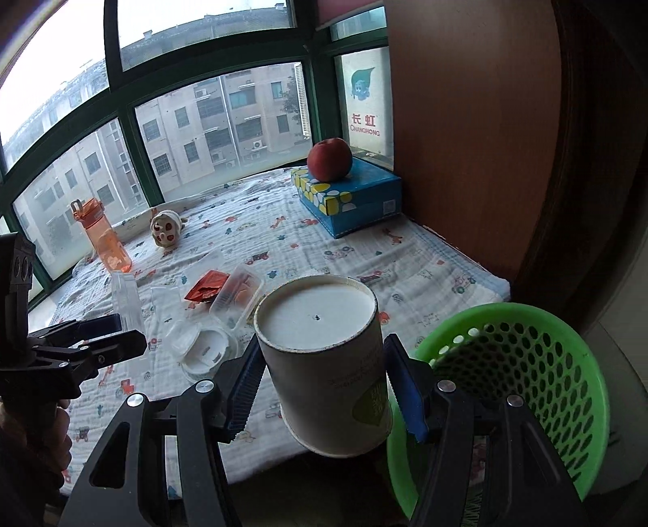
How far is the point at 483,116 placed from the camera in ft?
0.747

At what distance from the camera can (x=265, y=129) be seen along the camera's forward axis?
28.45 inches

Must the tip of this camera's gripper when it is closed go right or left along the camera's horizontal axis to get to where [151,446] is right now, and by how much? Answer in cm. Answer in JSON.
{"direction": "left", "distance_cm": 5.5}

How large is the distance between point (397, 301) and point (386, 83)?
2.892 ft

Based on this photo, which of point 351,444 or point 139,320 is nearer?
point 351,444

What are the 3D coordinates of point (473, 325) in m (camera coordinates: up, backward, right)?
(-0.054, -0.231, 0.162)

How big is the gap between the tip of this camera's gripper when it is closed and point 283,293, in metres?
0.037

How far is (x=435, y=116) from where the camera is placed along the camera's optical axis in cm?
29.9

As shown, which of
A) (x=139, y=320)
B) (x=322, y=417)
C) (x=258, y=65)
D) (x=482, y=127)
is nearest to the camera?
(x=322, y=417)

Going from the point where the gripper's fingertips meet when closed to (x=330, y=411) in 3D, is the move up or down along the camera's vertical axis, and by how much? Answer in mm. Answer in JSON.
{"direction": "down", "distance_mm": 20}

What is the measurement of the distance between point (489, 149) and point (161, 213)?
67.5cm

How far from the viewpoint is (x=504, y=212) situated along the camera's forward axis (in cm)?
27.2

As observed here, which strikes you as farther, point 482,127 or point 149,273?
point 149,273

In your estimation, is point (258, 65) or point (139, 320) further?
point (258, 65)

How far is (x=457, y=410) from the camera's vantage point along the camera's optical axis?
0.200 ft

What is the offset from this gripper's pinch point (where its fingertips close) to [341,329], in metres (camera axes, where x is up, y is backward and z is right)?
(0.017, 0.037, 0.006)

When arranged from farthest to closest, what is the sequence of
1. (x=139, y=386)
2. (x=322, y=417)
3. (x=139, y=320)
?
(x=139, y=386)
(x=139, y=320)
(x=322, y=417)

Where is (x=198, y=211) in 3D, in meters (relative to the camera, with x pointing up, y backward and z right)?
(0.195, -0.672, -0.380)

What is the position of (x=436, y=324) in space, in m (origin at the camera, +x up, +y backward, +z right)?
(-0.060, -0.285, 0.141)

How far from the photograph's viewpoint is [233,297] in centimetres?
34.7

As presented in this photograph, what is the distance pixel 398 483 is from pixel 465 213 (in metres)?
0.369

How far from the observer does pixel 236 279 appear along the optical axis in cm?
34.4

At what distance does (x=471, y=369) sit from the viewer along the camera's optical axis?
290 millimetres

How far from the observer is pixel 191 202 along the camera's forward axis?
68.7 centimetres

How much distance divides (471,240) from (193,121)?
0.805 meters

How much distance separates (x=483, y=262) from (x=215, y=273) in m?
0.454

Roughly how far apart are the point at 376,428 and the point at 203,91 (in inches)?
34.33
